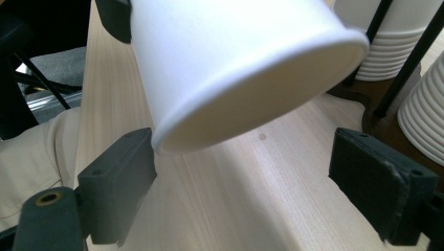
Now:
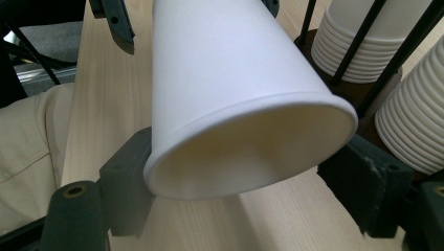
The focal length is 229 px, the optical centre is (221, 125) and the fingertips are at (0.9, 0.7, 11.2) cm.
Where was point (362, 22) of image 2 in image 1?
[372, 18]
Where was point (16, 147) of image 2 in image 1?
[27, 177]
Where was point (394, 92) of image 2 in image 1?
[418, 87]
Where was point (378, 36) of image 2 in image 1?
[392, 29]
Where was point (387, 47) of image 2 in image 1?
[405, 40]
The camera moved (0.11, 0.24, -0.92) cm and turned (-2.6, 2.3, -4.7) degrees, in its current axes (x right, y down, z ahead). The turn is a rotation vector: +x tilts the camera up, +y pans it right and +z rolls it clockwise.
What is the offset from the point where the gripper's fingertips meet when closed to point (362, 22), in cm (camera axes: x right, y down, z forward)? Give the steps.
Same point in image 1: (372, 18)
Lens distortion: small
Corrected for the turn = (372, 18) rotated by (2.6, -2.3, 4.7) degrees = (371, 21)
Disparity in x = 371 - 362 = 9 px, too small to triangulate
Depth by eye ≈ 17.0 cm
Right of the camera = (x - centre x) * depth / focal length = (362 - 221) * 17.0 / 229 = 10.5 cm
Down from the camera = (y - centre y) * depth / focal length = (22 - 125) * 17.0 / 229 = -7.6 cm
Offset = (right, down, depth) - fingertips = (10.5, -7.6, 17.0) - (0.9, 0.7, 11.2) = (9.6, -8.3, 5.8) cm
Between the fingers? no
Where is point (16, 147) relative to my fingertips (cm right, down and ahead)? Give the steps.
Same point in image 1: (27, 177)
Lens distortion: small
Corrected for the turn = (27, 177) rotated by (2.6, -2.3, 4.7) degrees = (9, 151)
Disparity in x = 9 - 16 = -7 px, too small to triangulate
Depth by eye ≈ 24.6 cm
Right of the camera ≈ -22.4 cm
Down from the camera ≈ 2.5 cm
Offset = (right, down, depth) - fingertips = (-22.4, 2.5, 24.6) - (0.9, 0.7, 11.2) = (-23.3, 1.8, 13.4) cm
Between the fingers? no
